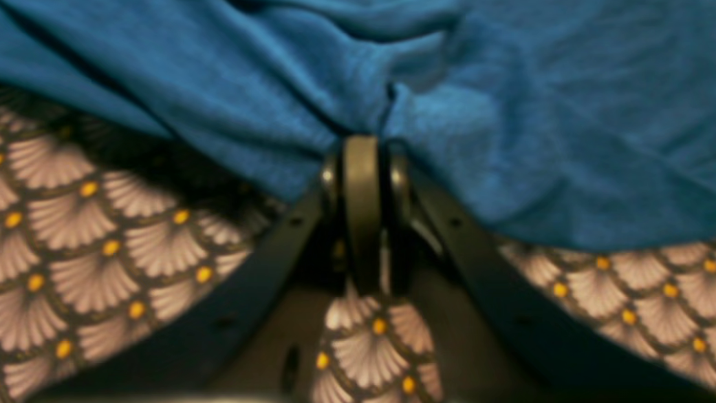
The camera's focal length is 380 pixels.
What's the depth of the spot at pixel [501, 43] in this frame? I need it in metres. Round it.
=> 0.18 m.
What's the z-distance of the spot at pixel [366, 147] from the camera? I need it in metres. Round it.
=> 0.10 m.
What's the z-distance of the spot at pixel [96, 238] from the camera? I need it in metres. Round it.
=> 0.16 m.
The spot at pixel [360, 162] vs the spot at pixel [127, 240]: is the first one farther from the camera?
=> No.
